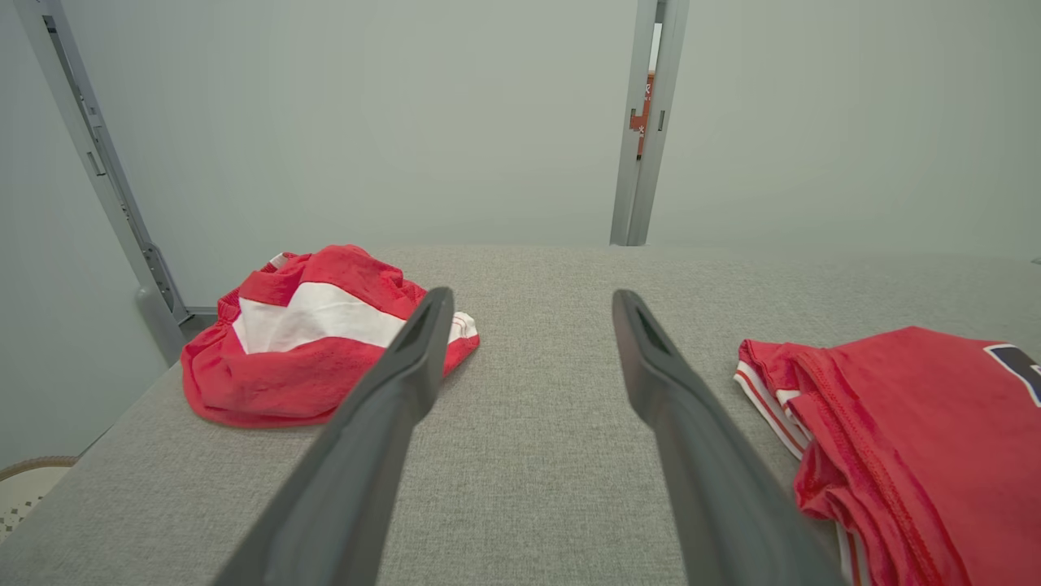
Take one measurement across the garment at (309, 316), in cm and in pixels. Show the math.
Real size ≈ 14.4 cm
Opposite edges: (225, 423), (362, 250)
Apparent size = sqrt((362 - 225)^2 + (423 - 250)^2) = 221 px
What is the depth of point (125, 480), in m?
0.22
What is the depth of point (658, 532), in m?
0.20
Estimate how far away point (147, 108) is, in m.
0.68
